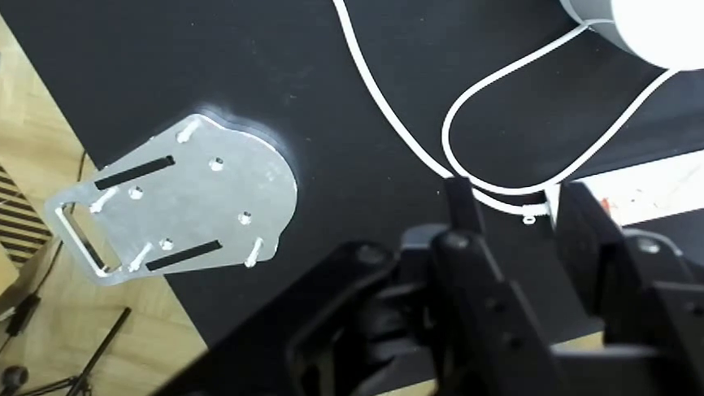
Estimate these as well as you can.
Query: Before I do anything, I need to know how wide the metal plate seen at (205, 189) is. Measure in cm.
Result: 16.5 cm.
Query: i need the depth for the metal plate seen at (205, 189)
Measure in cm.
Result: 66.4 cm.
